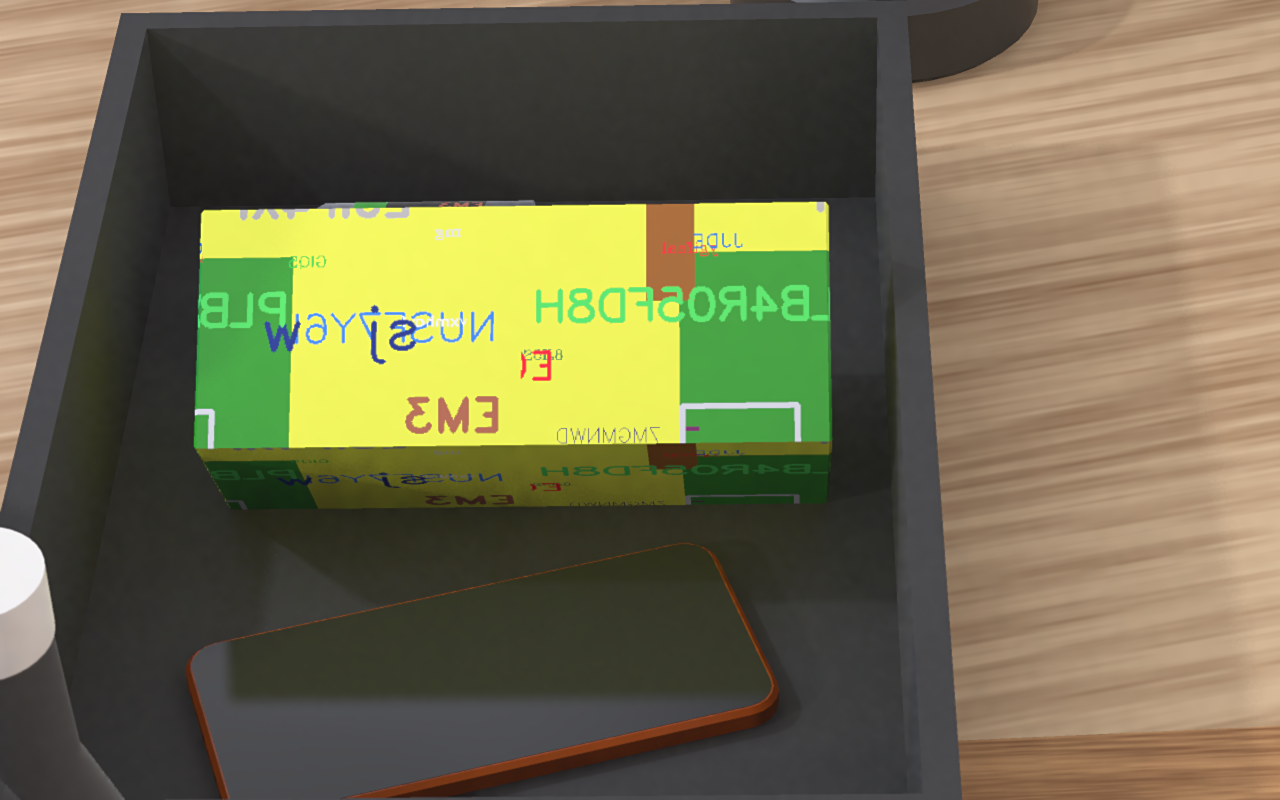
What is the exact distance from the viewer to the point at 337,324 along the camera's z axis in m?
1.065

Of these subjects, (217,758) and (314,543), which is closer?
(217,758)

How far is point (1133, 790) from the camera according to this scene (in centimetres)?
102.2

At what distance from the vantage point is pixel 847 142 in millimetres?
1231

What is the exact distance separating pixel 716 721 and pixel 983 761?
7.6cm

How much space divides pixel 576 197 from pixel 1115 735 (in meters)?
0.307

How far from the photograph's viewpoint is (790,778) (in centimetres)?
102.5

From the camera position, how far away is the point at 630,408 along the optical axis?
1055 mm

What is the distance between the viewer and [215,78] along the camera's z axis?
1219 millimetres

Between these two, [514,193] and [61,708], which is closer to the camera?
[61,708]

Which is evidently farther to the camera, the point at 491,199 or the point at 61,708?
the point at 491,199

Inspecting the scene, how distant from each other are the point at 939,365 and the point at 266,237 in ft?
0.763

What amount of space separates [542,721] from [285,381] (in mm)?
125

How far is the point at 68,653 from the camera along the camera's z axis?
106.0 centimetres

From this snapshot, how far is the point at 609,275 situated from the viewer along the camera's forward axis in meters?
1.066

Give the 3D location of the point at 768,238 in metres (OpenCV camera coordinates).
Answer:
(0.037, -0.047, 1.068)

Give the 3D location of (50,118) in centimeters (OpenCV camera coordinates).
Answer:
(-21.0, -10.0, 130.3)

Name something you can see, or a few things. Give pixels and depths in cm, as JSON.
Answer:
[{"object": "phone", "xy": [485, 683], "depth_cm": 104.8}]
